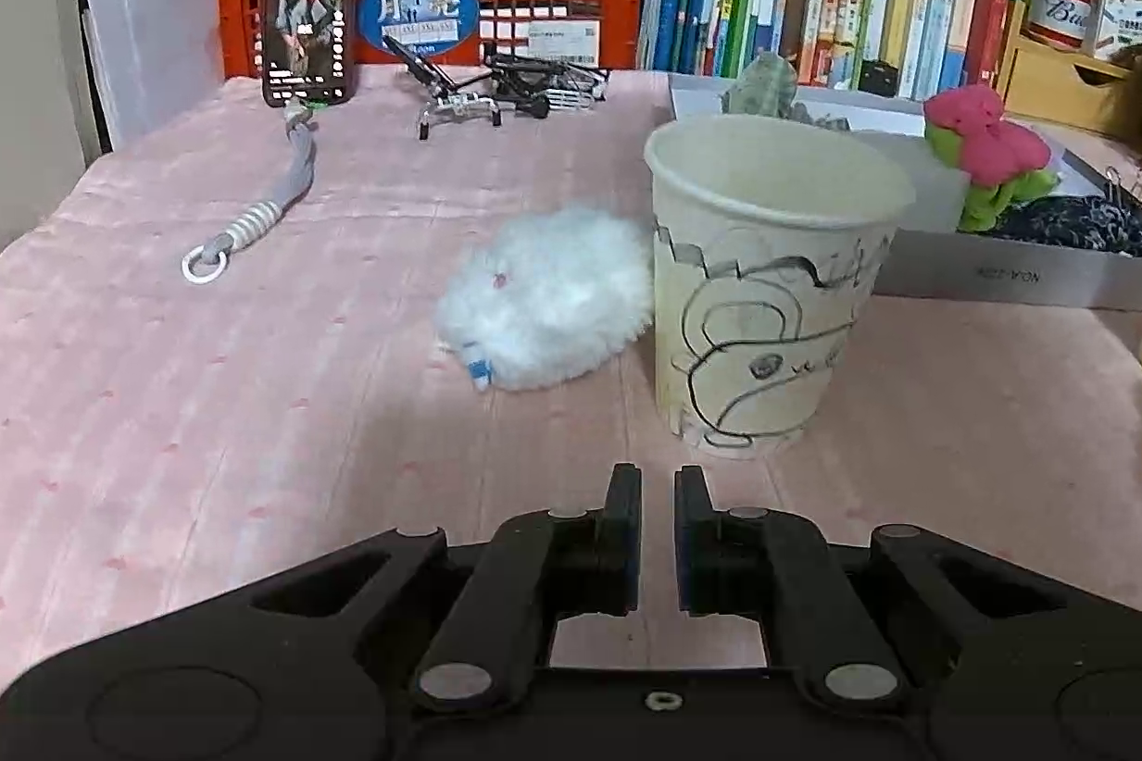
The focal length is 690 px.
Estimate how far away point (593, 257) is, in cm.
20.0
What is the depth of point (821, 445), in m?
0.221
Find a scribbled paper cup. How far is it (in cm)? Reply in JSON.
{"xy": [777, 217], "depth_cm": 16.0}
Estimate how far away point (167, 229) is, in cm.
29.4
